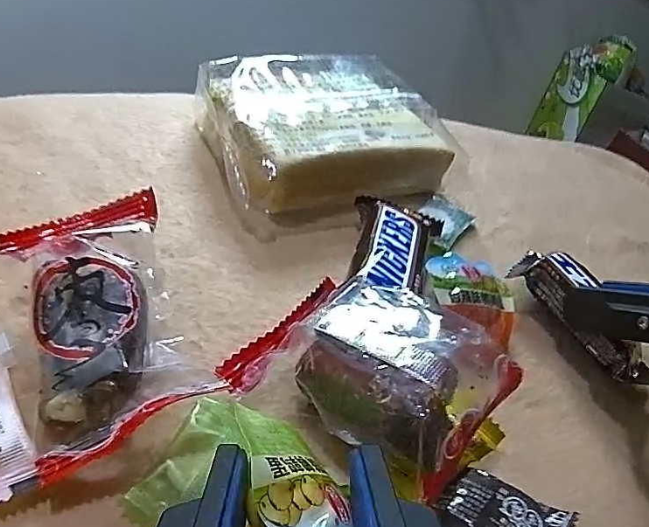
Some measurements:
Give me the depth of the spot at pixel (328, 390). 5.6 in
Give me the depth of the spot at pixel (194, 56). 26.2 in
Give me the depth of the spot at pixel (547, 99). 35.4 in
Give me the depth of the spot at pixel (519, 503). 5.3 in
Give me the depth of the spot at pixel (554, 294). 8.3 in
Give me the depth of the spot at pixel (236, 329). 6.8 in
